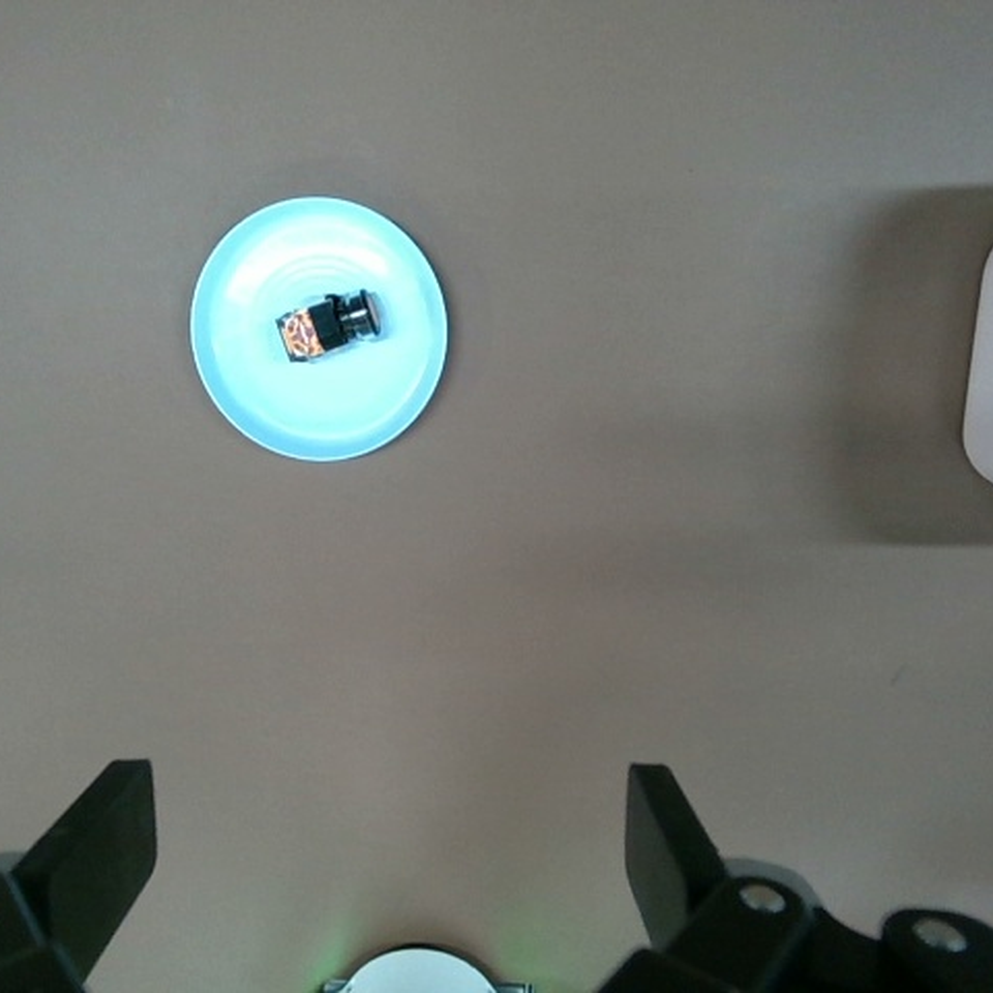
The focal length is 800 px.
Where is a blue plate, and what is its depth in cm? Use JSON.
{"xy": [340, 404], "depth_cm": 59.7}
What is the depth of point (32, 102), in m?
0.562
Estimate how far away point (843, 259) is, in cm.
56.3
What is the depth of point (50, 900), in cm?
11.5
